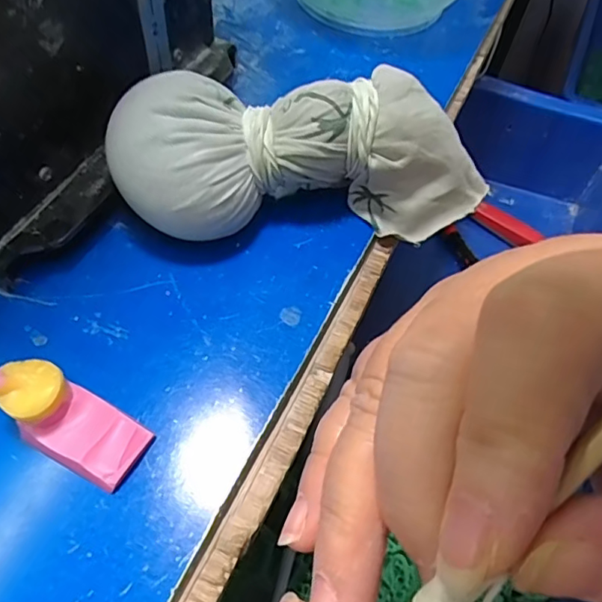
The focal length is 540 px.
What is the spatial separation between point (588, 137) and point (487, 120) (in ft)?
0.223

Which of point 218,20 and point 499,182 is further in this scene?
point 499,182

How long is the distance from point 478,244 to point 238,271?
0.837 feet

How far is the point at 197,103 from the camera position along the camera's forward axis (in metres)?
0.190

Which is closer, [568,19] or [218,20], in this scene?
[218,20]

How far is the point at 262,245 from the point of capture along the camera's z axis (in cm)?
21.8

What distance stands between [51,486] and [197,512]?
45 millimetres

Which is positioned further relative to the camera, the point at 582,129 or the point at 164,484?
the point at 582,129

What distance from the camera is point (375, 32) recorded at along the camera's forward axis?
0.296 m

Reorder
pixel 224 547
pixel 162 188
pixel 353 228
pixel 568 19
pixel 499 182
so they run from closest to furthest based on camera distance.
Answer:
1. pixel 224 547
2. pixel 162 188
3. pixel 353 228
4. pixel 499 182
5. pixel 568 19

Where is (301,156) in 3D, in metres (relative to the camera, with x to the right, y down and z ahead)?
(0.000, -0.053, 0.198)

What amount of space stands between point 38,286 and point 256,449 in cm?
10.3

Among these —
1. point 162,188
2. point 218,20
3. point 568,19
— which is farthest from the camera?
point 568,19

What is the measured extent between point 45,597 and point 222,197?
133 mm

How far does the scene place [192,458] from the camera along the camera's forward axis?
0.558ft

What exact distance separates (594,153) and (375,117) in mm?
256

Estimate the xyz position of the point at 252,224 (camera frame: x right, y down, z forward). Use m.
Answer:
(-0.020, -0.031, 0.221)

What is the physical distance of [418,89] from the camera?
0.683 feet

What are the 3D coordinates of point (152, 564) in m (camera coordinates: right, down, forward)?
(-0.042, 0.075, 0.153)

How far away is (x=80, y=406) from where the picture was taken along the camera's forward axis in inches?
6.74

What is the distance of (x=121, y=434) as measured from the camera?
6.60 inches

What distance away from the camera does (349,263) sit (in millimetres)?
215

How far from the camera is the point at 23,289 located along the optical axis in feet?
0.656
